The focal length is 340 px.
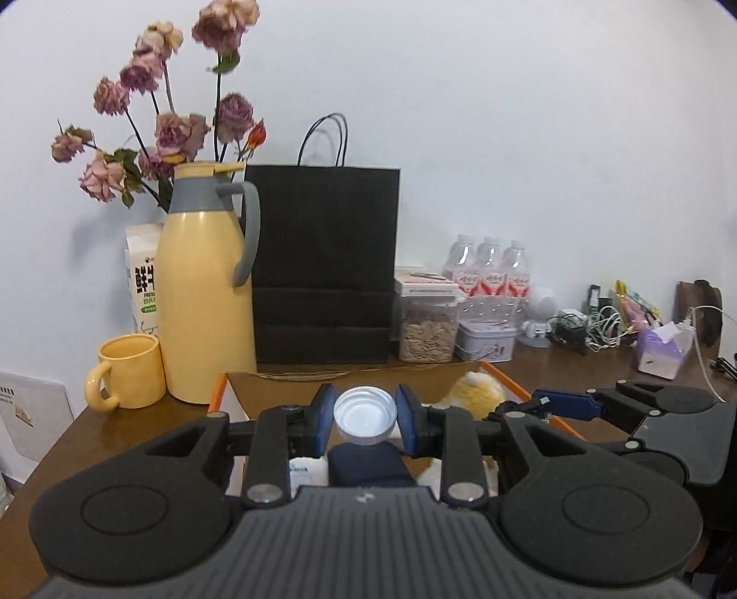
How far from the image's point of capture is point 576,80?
610 mm

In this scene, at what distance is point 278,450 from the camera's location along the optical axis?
77 mm

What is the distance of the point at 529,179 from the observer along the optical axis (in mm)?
669

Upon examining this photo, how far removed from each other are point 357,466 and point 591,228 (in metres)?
0.800

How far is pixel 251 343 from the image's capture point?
0.459 metres

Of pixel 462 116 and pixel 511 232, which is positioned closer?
pixel 462 116

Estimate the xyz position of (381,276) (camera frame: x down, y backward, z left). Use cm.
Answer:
(-5.1, -55.7, -2.4)

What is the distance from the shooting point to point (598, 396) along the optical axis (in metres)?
0.188

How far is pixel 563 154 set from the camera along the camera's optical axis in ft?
2.173

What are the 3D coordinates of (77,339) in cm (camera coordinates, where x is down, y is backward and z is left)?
(7.5, -60.3, 69.2)

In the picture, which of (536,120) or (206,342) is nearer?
(206,342)

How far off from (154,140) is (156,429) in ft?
1.780

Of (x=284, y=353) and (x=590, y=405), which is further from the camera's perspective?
(x=284, y=353)

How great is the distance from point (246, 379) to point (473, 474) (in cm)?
34.7

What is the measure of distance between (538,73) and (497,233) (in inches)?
16.69

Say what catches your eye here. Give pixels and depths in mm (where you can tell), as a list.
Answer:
- seed jar [429, 332]: 582 mm
- tin [488, 339]: 598 mm
- tissue pack [663, 353]
- yellow thermos jug [207, 300]: 388 mm
- black paper bag [325, 267]: 548 mm
- white bottle cap [365, 416]: 134 mm

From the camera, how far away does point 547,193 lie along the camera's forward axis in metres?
0.684

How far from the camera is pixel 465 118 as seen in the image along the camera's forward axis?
0.615 metres
